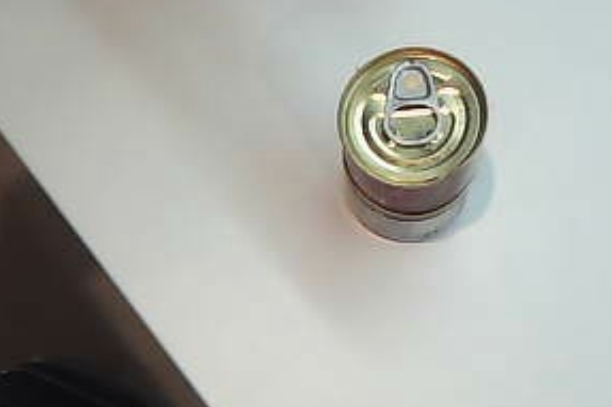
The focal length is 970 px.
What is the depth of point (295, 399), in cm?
40.6
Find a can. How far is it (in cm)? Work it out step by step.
Pixel: (414, 109)
Edge pixels: (342, 143), (480, 143)
Size in the image = 480 − 342 = 138 px
Physical size ≈ 5.0 cm
Distance = focal length × physical size / size in the image = 970 × 5.0 / 138 = 35.1 cm
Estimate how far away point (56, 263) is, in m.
1.248
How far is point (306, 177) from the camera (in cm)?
42.8
